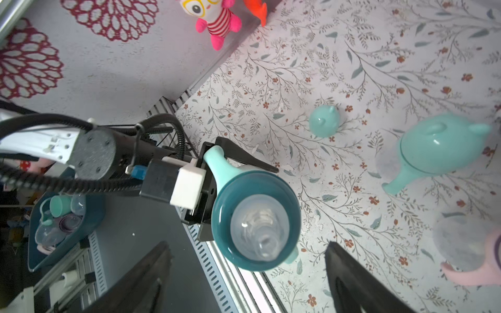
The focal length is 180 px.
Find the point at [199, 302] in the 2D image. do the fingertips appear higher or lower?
higher
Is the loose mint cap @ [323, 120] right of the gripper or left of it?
right
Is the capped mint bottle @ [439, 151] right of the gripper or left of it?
right
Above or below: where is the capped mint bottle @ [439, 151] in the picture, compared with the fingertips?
above
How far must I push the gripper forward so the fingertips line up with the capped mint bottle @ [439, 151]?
12.4 centimetres
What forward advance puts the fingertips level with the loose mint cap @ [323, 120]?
31.2 centimetres
